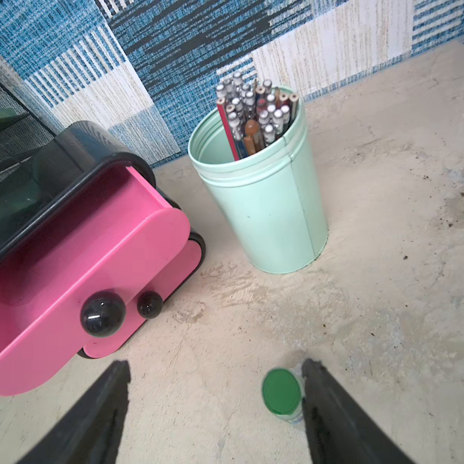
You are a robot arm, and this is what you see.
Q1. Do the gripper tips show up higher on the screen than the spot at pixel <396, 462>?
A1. Yes.

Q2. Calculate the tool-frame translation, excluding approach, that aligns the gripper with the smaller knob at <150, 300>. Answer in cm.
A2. Left by 7.9 centimetres, down by 12.2 centimetres.

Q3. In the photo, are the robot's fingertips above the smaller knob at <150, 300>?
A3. No.

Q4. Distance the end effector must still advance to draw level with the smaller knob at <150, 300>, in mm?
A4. Approx. 181 millimetres.

